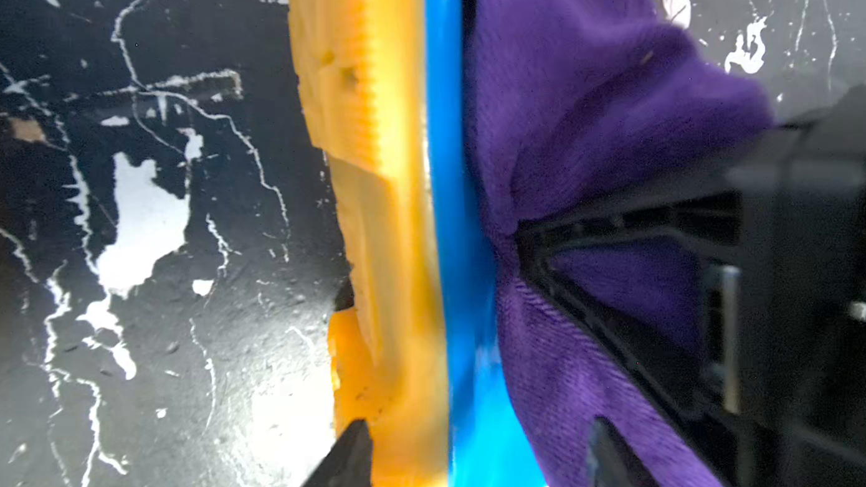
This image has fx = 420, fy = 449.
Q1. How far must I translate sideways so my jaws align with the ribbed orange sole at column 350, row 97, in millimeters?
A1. Left 26 mm.

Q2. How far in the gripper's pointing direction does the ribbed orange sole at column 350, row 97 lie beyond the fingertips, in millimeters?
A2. Around 21 mm.

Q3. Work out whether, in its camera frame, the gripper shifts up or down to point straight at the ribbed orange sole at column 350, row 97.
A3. Up.

